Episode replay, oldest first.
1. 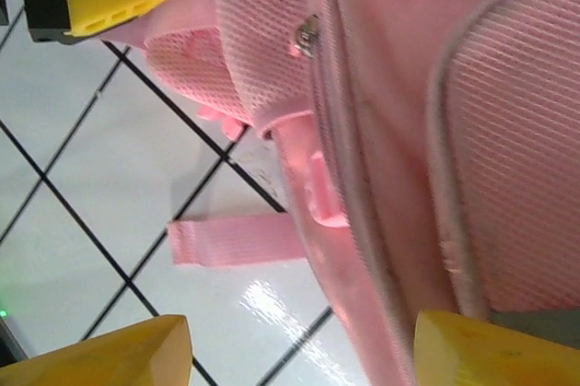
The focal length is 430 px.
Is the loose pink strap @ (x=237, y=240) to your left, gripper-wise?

Yes

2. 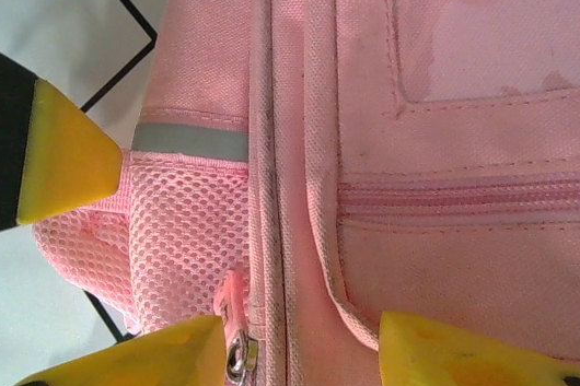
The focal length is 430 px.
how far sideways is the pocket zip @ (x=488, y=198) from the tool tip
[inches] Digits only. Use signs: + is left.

-2.2

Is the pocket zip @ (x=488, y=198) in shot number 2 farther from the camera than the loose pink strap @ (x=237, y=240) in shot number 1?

No

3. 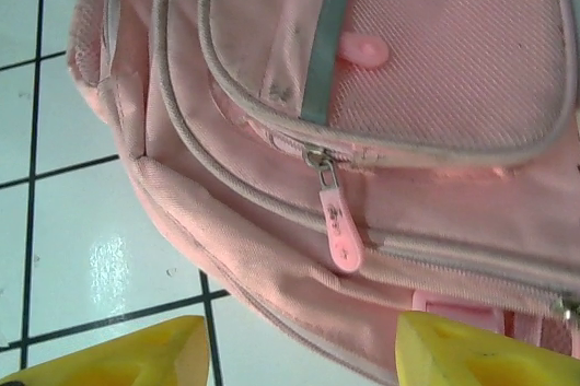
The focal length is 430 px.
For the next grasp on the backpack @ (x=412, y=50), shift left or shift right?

right

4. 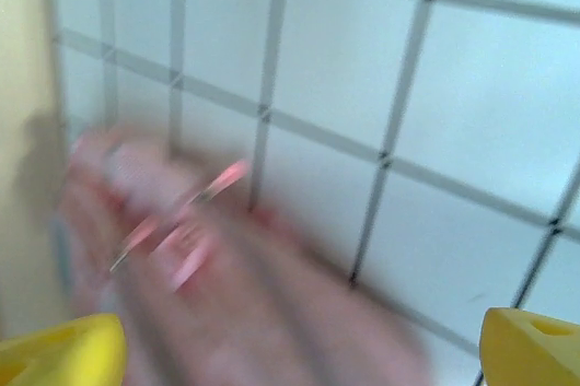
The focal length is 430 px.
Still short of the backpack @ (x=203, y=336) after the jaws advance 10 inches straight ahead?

No

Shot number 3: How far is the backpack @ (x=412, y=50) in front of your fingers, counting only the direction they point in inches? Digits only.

4.2

